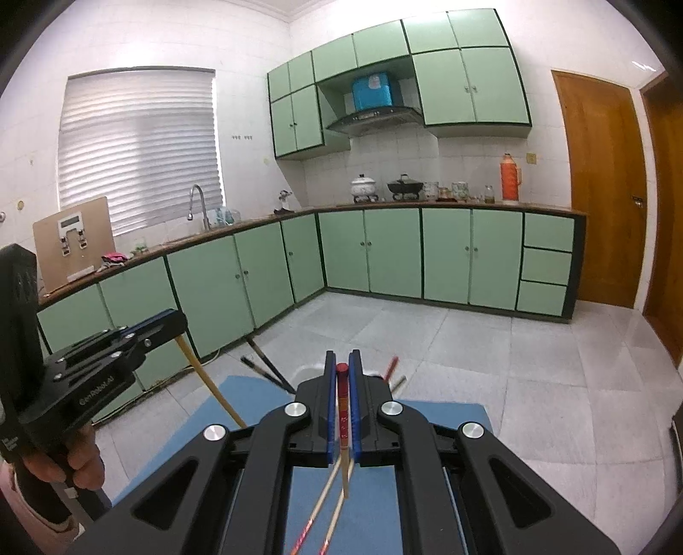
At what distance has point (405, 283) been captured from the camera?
201.7 cm

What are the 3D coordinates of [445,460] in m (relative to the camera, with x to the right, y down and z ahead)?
(0.032, 0.052, 0.063)

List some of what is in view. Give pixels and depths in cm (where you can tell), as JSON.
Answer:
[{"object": "dark counter", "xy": [448, 207], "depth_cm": 160.6}, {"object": "tap", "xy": [205, 219], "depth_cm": 177.1}, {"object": "window blind", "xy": [137, 145]}, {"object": "floor", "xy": [534, 363], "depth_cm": 111.5}]

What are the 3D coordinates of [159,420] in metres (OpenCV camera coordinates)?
(-0.947, 0.675, 0.993)

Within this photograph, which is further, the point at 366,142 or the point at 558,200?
the point at 366,142

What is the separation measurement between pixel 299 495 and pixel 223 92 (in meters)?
2.769

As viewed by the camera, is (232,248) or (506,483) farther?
(232,248)

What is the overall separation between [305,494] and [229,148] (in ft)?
8.095

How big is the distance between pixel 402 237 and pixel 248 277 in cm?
114.0

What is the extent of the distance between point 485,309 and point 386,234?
3.087ft

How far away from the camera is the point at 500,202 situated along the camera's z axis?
1.454 m

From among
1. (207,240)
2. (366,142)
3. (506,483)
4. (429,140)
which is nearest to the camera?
(506,483)

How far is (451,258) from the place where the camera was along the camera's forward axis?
1.728 meters

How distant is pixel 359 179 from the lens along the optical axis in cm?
213.5

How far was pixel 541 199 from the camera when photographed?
1.588 m

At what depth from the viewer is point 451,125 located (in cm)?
145.1

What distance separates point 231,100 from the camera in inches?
71.19

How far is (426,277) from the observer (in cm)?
189.8
